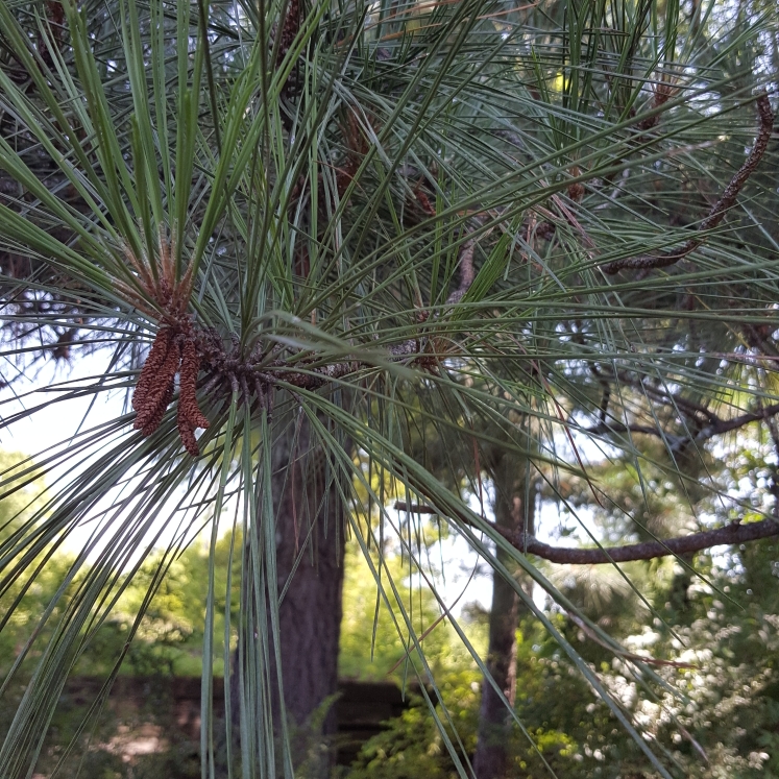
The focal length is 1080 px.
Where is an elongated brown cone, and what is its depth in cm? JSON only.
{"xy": [190, 387], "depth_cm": 31.5}
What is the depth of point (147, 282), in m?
0.31
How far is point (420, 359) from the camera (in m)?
0.40
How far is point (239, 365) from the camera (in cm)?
33.9
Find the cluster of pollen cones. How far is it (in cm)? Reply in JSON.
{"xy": [164, 384], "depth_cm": 31.0}
